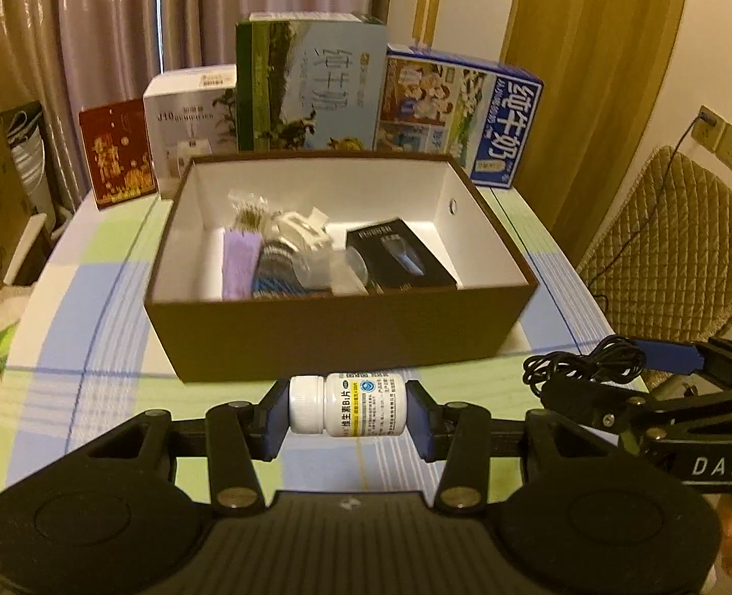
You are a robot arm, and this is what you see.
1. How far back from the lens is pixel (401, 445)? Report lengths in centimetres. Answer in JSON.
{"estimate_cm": 33.1}
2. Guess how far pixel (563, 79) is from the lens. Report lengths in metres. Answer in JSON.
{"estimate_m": 0.613}
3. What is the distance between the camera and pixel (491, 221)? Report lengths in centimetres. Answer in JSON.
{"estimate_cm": 39.9}
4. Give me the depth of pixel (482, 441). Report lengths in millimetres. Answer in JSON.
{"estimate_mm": 82}
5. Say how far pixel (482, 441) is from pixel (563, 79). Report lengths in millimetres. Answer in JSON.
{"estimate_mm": 811}
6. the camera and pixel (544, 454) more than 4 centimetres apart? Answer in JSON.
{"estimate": true}
